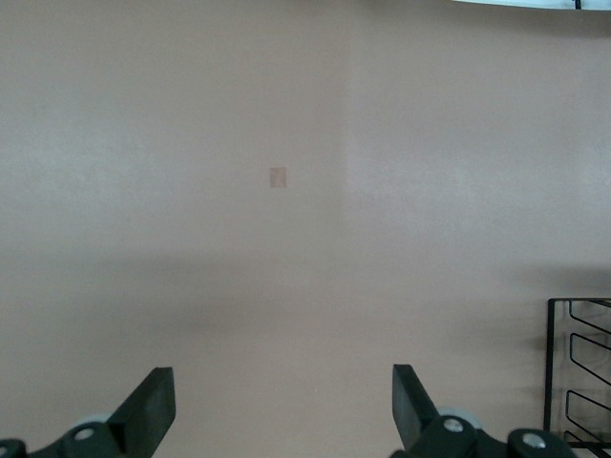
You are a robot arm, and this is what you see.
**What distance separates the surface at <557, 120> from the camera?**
55.0 cm

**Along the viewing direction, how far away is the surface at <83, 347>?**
56.4 cm

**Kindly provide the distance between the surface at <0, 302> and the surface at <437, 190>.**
68.7 cm

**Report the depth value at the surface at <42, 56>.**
54.9 cm

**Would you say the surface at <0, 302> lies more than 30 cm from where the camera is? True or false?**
true

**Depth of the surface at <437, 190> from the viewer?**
55.5 cm

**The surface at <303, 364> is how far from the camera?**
56.4 cm

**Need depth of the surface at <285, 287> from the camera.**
56.0 cm

